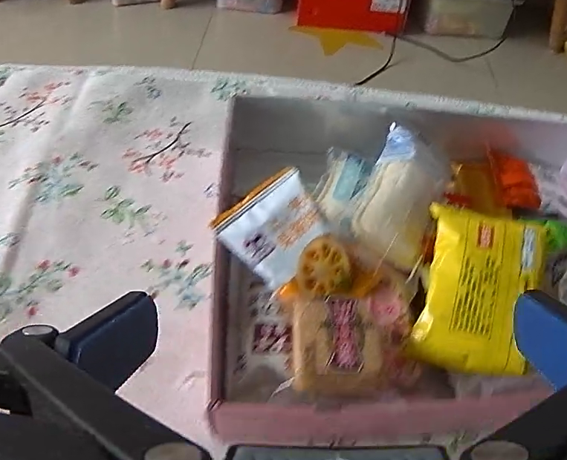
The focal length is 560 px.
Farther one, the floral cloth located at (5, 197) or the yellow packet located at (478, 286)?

floral cloth

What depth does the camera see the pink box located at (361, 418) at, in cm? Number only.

21.3

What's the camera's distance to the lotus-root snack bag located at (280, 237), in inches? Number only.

9.9

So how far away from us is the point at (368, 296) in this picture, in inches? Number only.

9.6

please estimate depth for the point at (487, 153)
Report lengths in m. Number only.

0.352

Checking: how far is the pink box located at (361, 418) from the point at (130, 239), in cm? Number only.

16.4

